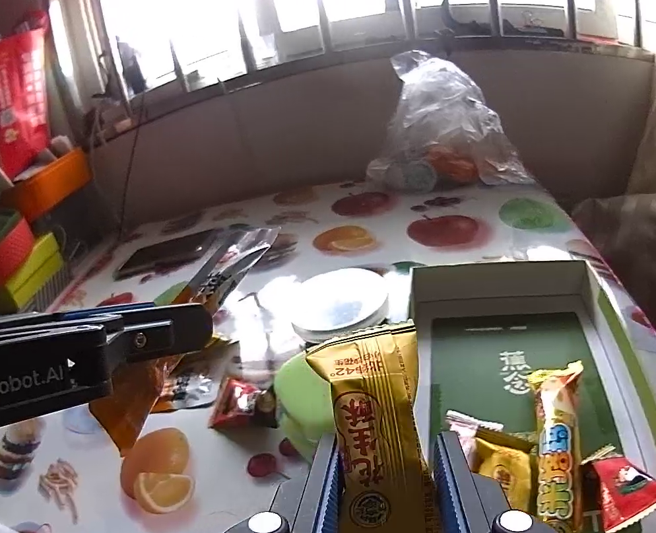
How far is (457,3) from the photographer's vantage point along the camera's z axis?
591 millimetres

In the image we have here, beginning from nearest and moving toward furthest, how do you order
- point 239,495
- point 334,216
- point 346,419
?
point 346,419, point 239,495, point 334,216

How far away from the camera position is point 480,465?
180 mm

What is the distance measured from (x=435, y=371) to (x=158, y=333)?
0.195m

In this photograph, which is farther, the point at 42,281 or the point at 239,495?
the point at 42,281

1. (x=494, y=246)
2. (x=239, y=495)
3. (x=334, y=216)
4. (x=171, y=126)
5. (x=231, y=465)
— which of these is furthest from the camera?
(x=171, y=126)

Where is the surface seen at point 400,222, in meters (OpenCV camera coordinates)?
(0.087, -0.054, 0.489)

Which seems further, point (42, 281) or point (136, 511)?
point (42, 281)

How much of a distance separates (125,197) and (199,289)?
698 millimetres

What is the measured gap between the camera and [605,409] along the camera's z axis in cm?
19.6

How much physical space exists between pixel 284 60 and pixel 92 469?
2.182 feet

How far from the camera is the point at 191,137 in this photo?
28.12 inches

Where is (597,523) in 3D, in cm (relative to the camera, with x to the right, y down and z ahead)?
(13.2, 12.3, 13.8)

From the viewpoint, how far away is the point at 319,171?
706 mm

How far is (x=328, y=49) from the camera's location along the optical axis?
626mm

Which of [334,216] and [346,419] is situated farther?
[334,216]

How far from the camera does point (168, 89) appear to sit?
0.695m

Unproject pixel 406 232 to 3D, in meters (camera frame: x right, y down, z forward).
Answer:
(0.090, -0.041, 0.465)

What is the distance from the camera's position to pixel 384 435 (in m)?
0.104

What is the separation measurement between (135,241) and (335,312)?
574 millimetres

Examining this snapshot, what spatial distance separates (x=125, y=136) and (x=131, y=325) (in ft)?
2.444

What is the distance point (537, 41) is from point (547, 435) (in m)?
0.642

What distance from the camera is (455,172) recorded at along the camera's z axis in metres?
0.544
